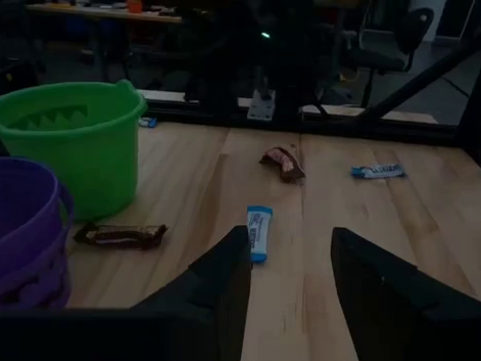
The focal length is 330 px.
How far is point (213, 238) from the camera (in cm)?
40.0
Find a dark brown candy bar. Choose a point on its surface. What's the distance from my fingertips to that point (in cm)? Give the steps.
Where the fingertips would meet: pixel (296, 244), depth ≈ 11.0 cm
Dark brown candy bar: pixel (101, 235), depth ≈ 37.2 cm
Forward = object depth − fingertip depth = 37.2 − 11.0 = 26.2 cm
Right of the fingertips ≈ -19.6 cm
Down from the fingertips ≈ 3.6 cm
Straight-line distance = √(forward² + right² + down²) = √(26.2² + (-19.6)² + 3.6²) = 32.9 cm
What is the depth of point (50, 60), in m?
3.837
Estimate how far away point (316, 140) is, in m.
0.647
